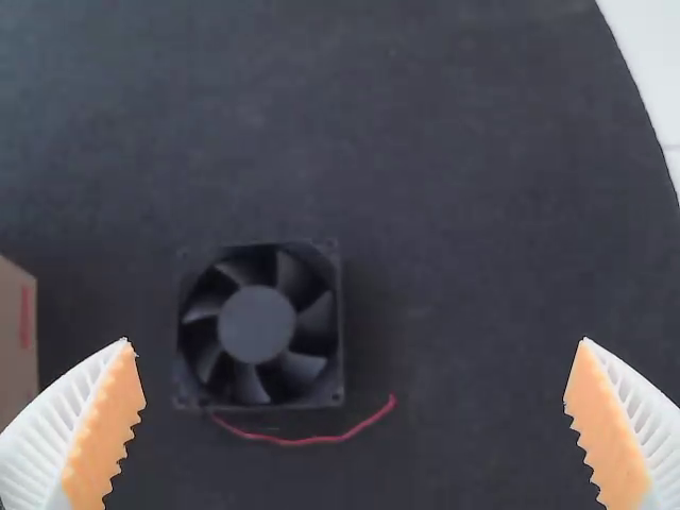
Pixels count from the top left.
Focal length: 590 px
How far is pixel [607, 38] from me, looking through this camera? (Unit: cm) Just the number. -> 39.7
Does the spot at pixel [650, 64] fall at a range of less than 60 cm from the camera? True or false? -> True.
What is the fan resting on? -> The fan is resting on a dark, flat surface.
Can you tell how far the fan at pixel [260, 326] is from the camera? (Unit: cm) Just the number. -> 30.7
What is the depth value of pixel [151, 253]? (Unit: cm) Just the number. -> 35.7
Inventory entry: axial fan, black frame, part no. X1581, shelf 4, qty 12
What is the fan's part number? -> The fan's part number is X1581.
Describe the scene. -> A black square fan with a red wire lies on a dark surface with a curved edge. Part of a brown box shows at the left, and a pale area is visible at the upper right. Two white gripper fingers with orange ridged pads reach in from the lower corners.
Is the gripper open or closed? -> The gripper is open, with its two fingers spread well apart.
